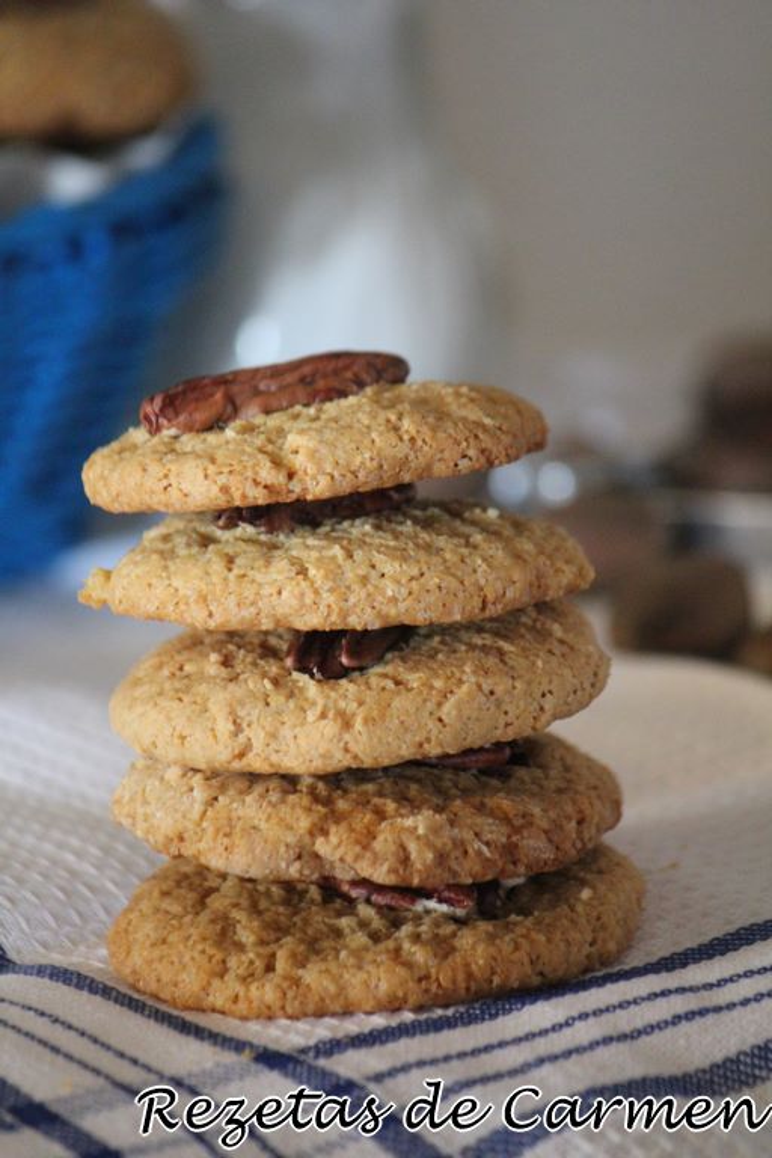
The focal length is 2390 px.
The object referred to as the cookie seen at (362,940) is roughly 6 cm long.
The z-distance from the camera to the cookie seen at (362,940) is 28 cm.
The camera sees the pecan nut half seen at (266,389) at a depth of 29 cm.
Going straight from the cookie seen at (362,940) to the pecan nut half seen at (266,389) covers 7 cm.
